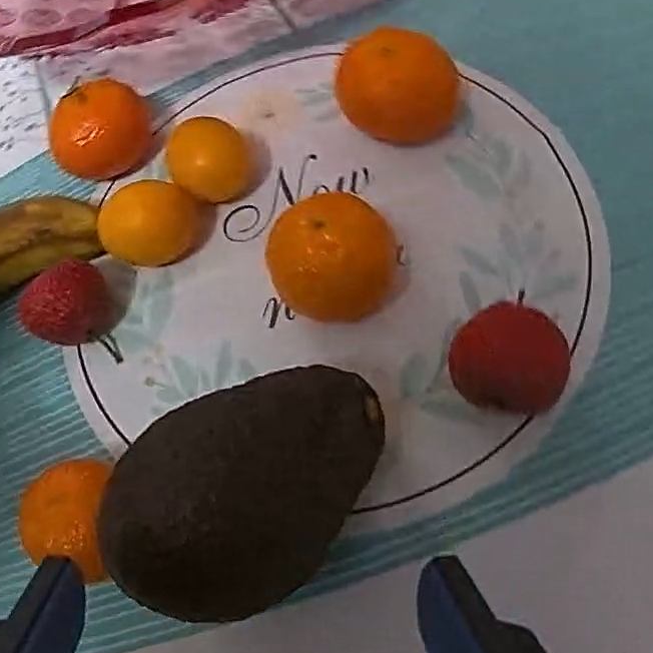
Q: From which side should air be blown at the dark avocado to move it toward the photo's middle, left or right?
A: Left.
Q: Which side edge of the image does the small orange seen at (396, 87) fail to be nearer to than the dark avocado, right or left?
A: Left.
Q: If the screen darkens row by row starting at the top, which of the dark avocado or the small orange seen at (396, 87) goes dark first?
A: The small orange.
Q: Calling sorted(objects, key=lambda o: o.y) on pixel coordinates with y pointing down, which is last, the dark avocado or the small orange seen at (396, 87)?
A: The dark avocado.
